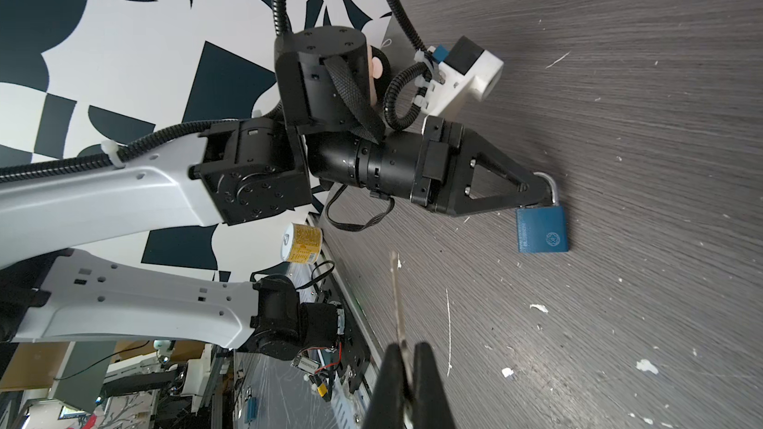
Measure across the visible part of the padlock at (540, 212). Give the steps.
Actual size ≈ 3.7 cm
Edges: (516, 214), (563, 211)
Size in the image = √((563 − 516)² + (214 − 211)²) = 47 px
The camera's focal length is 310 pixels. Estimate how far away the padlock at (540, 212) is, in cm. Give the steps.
Distance from the camera = focal length × actual size ÷ size in the image = 310 × 3.7 ÷ 47 = 24.4 cm
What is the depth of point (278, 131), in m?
0.264
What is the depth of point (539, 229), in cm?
25.3
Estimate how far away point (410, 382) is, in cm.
7.5
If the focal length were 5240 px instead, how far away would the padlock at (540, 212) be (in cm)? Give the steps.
Distance from the camera = focal length × actual size ÷ size in the image = 5240 × 3.7 ÷ 47 = 412.5 cm
